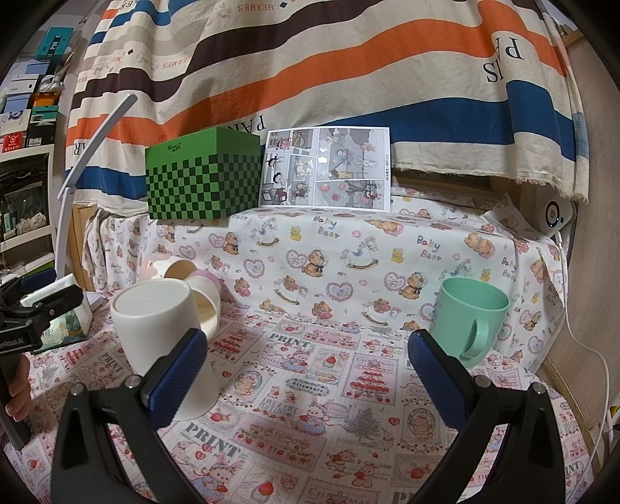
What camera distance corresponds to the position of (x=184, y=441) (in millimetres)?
135

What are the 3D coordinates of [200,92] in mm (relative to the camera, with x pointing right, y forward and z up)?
(-196, 320, 309)

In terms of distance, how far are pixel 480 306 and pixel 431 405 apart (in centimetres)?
15.1

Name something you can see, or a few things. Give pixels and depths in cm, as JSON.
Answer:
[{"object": "mint green mug", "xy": [467, 321], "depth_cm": 19.6}, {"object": "comic sheet", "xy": [325, 170], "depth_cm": 37.9}]

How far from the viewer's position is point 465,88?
0.203 metres

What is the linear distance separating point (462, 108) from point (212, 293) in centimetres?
41.5

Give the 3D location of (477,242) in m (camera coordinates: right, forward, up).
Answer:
(0.210, 0.241, 0.024)

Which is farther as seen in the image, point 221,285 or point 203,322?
point 221,285

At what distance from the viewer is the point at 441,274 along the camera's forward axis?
0.268 m

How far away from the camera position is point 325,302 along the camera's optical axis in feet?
1.080

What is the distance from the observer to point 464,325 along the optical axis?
7.84 inches

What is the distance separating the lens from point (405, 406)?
0.182 meters

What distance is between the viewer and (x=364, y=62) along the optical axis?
0.296m

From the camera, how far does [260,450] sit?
14.1 cm

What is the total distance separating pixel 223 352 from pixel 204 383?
0.286ft

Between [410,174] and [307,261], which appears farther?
[410,174]

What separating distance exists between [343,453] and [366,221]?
0.828 ft
